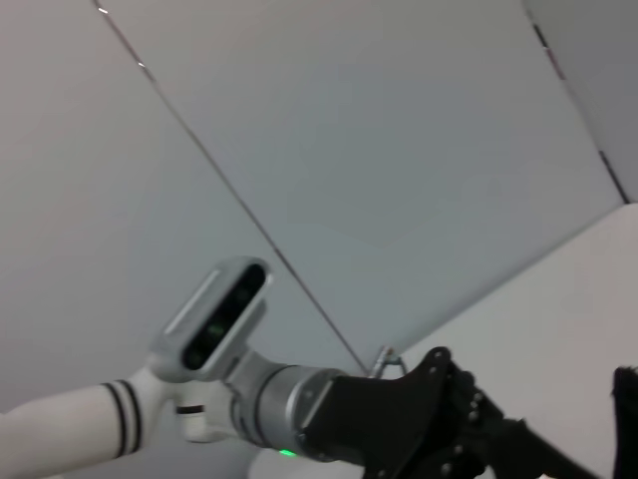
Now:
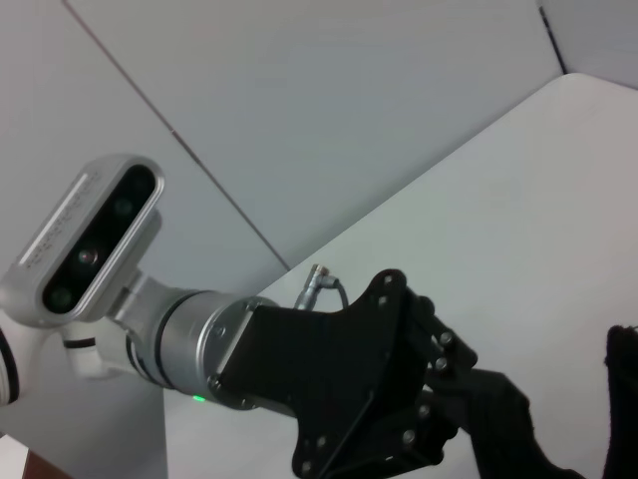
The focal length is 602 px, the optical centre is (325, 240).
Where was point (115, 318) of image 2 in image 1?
[226, 381]
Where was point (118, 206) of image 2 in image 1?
[238, 293]
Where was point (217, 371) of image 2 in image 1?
[303, 426]
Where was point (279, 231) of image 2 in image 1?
[358, 337]
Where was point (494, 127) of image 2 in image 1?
[560, 251]
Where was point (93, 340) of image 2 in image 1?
[201, 407]
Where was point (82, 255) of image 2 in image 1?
[210, 328]
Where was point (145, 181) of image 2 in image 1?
[258, 276]
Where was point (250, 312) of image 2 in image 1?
[330, 381]
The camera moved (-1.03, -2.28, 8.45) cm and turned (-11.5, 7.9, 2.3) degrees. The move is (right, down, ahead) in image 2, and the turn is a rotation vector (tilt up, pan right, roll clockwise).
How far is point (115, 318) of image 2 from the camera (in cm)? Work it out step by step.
In image 1: (226, 381)
Lens distortion: small
With the camera's turn undone = (226, 381) rotated by (11.5, -7.9, -2.3) degrees = (145, 266)
Parallax in y = 266 - 318 = -52 px
Pixels from centre = 266 - 240 = 26 px
Depth = (focal length · move down - pixels from centre · move ahead) / parallax = (602 · (-2.28) - 26 · 8.45) / (-52) = (-1372.56 - 219.7) / (-52) = -1592.26 / (-52) = 30.6 cm
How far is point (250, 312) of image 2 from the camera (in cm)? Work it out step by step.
In image 1: (330, 381)
Lens distortion: small
With the camera's turn undone = (330, 381) rotated by (11.5, -7.9, -2.3) degrees = (250, 259)
Parallax in y = 259 - 312 = -53 px
Pixels from centre = 259 - 240 = 19 px
Depth = (focal length · move down - pixels from centre · move ahead) / parallax = (602 · (-2.28) - 19 · 8.45) / (-53) = (-1372.56 - 160.55) / (-53) = -1533.11 / (-53) = 28.9 cm
